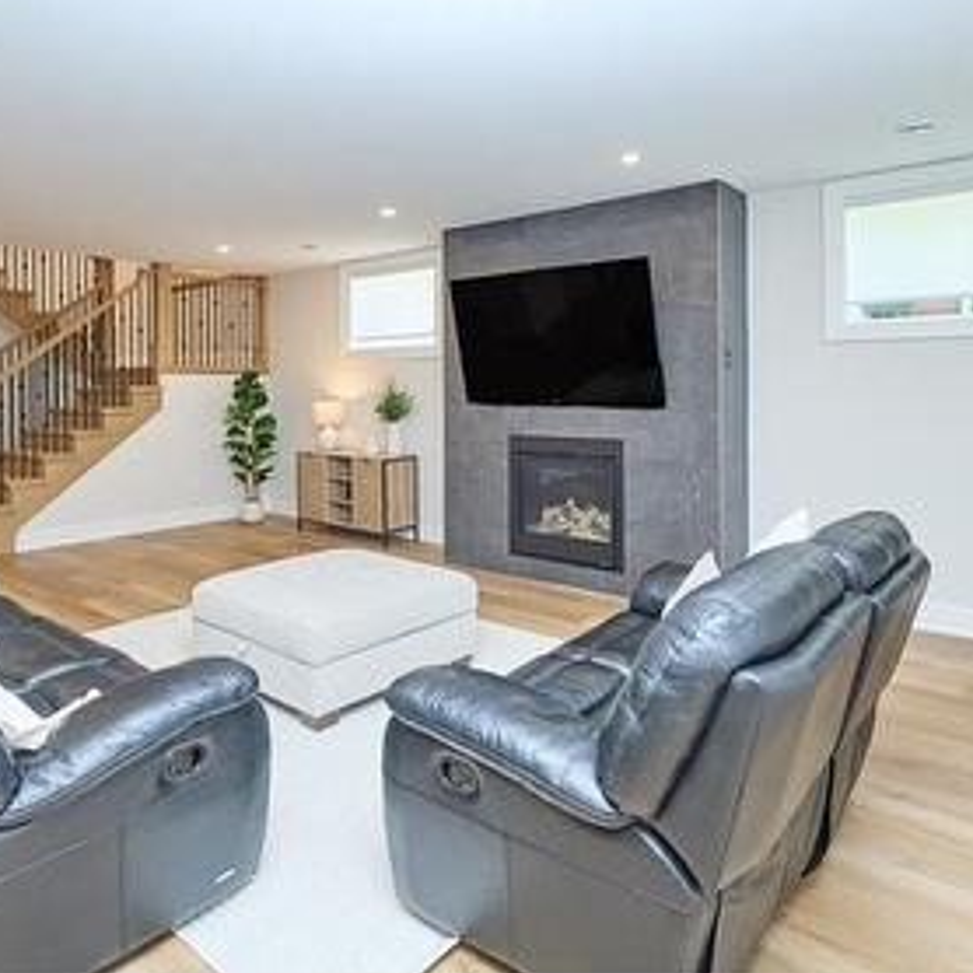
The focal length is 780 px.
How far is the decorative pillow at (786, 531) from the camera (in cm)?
237.4
